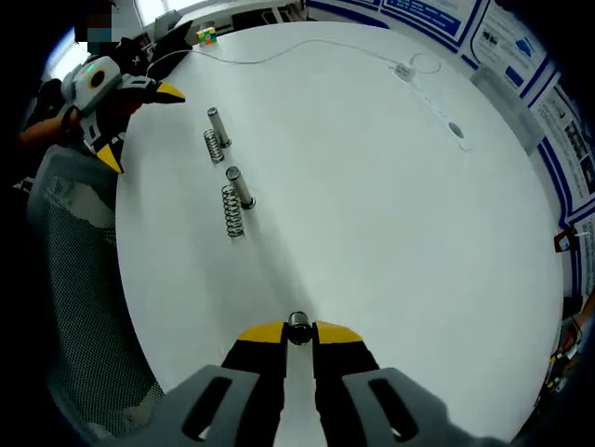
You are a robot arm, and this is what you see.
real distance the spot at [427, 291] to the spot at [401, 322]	4.5cm.
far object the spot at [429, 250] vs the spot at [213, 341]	The spot at [429, 250].
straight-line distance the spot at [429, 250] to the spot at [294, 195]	16.4cm.
